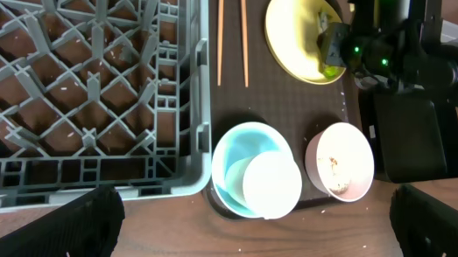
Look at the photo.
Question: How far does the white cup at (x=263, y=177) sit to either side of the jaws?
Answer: Right: 1.2 cm.

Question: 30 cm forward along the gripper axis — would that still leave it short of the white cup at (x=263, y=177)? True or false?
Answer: False.

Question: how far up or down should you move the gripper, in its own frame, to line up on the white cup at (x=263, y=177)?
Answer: Down: 14.8 cm.

